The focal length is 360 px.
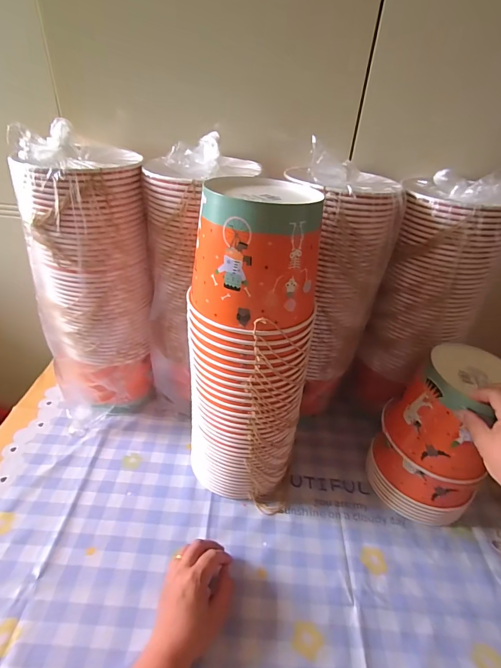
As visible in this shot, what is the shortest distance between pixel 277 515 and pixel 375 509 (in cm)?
16.1

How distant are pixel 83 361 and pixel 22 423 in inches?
7.70

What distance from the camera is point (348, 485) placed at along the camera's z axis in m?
0.605

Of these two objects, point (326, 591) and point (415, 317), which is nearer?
point (326, 591)

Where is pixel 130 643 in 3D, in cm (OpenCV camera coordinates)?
(-13.8, 35.6, 41.1)

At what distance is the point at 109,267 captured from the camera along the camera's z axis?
0.516 meters

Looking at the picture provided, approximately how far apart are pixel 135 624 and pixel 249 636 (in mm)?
136

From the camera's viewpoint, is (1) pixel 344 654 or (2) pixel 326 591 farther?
(2) pixel 326 591

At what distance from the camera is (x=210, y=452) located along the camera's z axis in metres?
0.546

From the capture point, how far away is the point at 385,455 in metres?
0.560

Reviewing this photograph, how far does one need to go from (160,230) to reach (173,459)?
1.253ft

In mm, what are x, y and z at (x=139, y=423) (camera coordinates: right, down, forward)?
(-211, 169, 678)

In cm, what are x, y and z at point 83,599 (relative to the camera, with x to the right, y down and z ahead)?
(-20.5, 32.7, 43.9)

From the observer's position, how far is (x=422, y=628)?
1.465 ft

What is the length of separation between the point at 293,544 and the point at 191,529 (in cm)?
15.0

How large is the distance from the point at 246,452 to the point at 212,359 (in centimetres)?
15.1

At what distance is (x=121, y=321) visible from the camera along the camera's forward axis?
57.4 cm

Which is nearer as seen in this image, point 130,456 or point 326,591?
point 326,591

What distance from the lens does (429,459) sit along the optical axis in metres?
0.502

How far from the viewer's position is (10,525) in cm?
50.8

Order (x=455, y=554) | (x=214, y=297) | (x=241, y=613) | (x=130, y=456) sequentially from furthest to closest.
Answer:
(x=130, y=456)
(x=455, y=554)
(x=241, y=613)
(x=214, y=297)

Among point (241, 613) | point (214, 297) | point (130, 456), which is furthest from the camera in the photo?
point (130, 456)

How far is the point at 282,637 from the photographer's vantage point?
42.8cm
